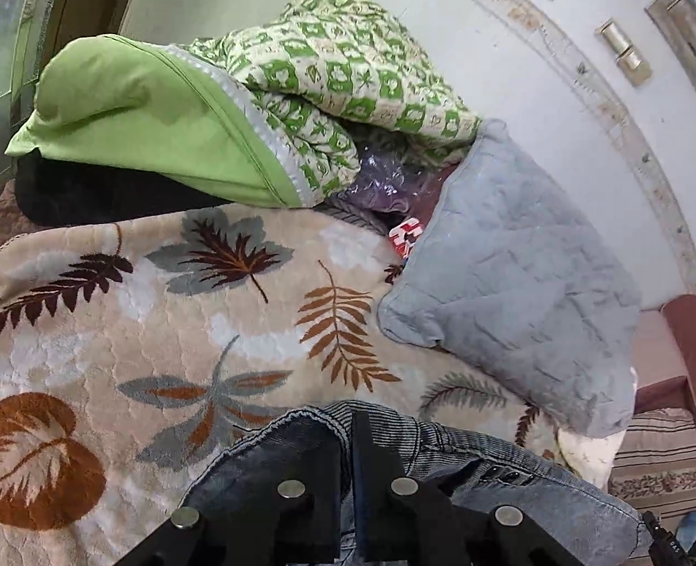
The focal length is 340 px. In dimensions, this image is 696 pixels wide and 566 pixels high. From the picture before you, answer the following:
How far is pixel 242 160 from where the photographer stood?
33.7 centimetres

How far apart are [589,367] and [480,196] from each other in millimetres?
367

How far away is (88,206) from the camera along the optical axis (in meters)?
0.258

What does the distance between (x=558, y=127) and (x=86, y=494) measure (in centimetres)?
100.5

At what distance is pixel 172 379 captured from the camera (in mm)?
261

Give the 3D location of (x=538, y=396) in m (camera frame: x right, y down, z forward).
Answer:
(0.346, 0.191, 0.514)

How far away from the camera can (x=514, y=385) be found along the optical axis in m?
0.512

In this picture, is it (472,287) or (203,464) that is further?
(472,287)

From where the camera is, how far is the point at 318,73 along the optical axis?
34.2 centimetres

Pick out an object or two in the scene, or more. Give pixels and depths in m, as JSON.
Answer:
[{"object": "leaf-patterned blanket", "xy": [64, 363], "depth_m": 0.205}, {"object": "green quilt", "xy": [242, 109], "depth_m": 0.306}]

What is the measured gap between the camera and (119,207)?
0.915ft

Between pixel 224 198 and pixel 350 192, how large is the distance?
22.5cm

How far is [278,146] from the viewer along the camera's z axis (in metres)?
0.351

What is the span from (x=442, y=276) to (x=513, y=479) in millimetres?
348

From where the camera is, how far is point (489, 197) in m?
0.473

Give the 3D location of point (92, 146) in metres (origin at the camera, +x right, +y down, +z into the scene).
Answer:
(-0.265, -0.158, 0.262)

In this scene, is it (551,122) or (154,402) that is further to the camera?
(551,122)

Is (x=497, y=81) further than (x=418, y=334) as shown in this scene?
Yes
